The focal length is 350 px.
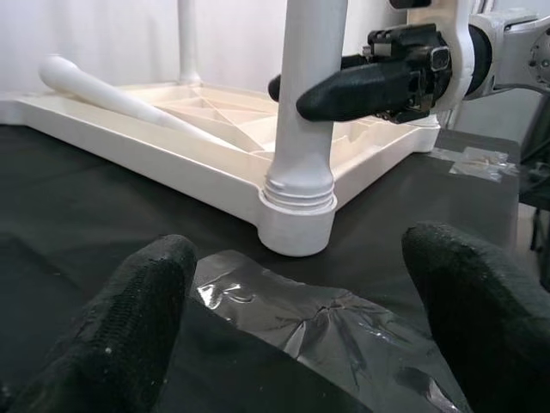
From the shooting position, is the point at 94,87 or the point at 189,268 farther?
the point at 94,87

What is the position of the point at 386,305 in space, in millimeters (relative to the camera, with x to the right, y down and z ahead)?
(67, 62, 219)

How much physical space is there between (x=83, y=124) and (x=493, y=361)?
0.428 m

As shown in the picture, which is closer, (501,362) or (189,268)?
(501,362)

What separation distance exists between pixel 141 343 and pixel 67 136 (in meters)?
0.438

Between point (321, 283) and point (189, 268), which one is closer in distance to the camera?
point (189, 268)

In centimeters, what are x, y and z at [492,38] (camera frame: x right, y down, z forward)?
(15.4, -12.1, 25.3)

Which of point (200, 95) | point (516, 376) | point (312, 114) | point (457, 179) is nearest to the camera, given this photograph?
point (516, 376)

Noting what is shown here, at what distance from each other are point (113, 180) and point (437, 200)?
1.106 ft

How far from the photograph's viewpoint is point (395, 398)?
16.5 cm

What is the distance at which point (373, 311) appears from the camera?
0.699ft

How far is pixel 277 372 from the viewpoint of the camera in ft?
0.569

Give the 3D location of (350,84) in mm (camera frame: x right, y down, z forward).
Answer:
(40, -69, 199)

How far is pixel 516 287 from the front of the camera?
64mm

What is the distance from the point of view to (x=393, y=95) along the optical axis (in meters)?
0.209

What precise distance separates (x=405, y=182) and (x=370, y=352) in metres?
0.267

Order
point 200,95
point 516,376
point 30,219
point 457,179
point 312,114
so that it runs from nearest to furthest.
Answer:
point 516,376, point 312,114, point 30,219, point 457,179, point 200,95

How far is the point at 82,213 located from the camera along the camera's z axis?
0.290 m

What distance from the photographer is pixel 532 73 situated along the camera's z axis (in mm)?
260

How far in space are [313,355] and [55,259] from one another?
0.181 metres

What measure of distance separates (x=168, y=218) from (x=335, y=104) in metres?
0.170

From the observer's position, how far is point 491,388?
6.6 centimetres

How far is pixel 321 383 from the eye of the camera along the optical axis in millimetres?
170
